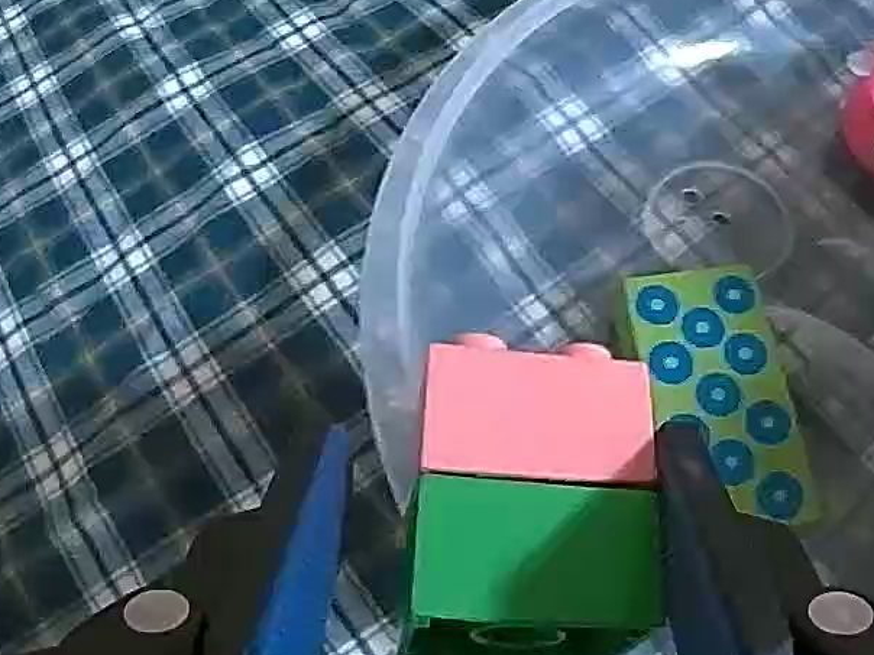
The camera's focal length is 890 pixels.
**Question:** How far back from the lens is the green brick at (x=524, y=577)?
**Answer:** 9.9cm

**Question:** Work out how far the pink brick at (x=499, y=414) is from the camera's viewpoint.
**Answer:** 11.2cm

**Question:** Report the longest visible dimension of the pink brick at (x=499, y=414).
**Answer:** 3.0cm

